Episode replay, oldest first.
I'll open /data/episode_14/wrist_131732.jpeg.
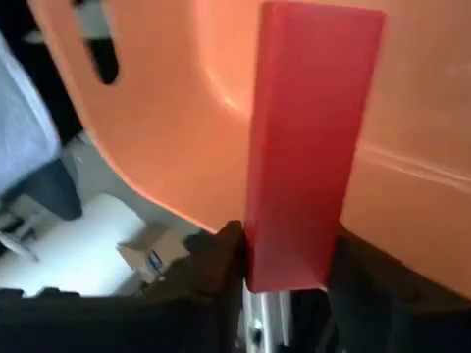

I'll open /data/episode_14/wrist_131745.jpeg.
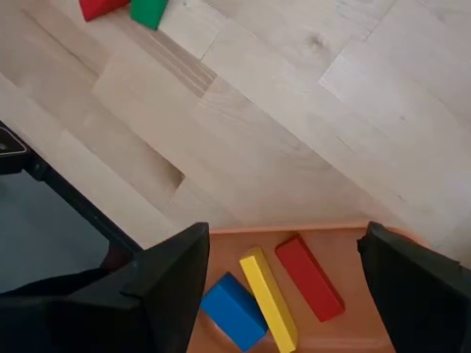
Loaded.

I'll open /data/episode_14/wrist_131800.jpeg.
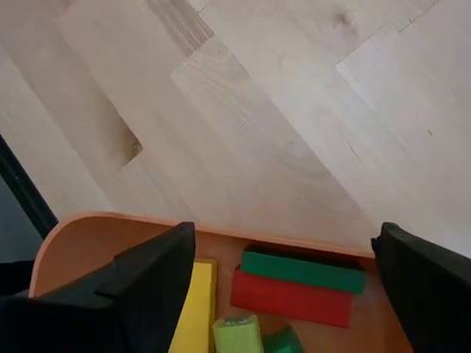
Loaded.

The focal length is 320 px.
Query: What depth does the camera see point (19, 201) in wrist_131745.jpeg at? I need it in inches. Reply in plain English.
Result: Point (19, 201) in wrist_131745.jpeg sits 58.0 inches from the camera.
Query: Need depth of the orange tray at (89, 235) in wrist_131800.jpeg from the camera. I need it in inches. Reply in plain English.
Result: The z-distance from the camera to the orange tray at (89, 235) in wrist_131800.jpeg is 7.2 inches.
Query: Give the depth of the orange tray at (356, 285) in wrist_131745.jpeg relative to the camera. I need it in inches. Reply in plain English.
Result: In camera coordinates, the orange tray at (356, 285) in wrist_131745.jpeg has a depth of 10.8 inches.
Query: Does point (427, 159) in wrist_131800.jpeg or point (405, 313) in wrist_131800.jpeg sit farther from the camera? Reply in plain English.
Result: Of point (427, 159) in wrist_131800.jpeg and point (405, 313) in wrist_131800.jpeg, the camera is farther from point (427, 159) in wrist_131800.jpeg.
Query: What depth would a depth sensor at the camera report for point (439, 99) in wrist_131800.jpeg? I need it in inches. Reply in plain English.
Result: The distance between the camera and point (439, 99) in wrist_131800.jpeg comes out to 7.7 inches.
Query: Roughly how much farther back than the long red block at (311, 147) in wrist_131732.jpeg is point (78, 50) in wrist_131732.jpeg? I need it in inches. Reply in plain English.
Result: The camera's distance to point (78, 50) in wrist_131732.jpeg is greater than its distance to the long red block at (311, 147) in wrist_131732.jpeg by 2.4 inches.
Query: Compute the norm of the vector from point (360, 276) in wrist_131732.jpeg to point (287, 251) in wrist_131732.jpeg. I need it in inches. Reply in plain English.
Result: Measured in 3D, the distance from point (360, 276) in wrist_131732.jpeg to point (287, 251) in wrist_131732.jpeg is 0.9 inches.
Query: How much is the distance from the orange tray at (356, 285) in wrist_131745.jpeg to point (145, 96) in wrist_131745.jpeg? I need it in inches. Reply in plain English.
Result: The 3D distance between the orange tray at (356, 285) in wrist_131745.jpeg and point (145, 96) in wrist_131745.jpeg comes to 10.4 inches.
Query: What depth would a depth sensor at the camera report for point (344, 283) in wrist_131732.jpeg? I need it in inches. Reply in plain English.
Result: The depth of point (344, 283) in wrist_131732.jpeg is 3.2 inches.
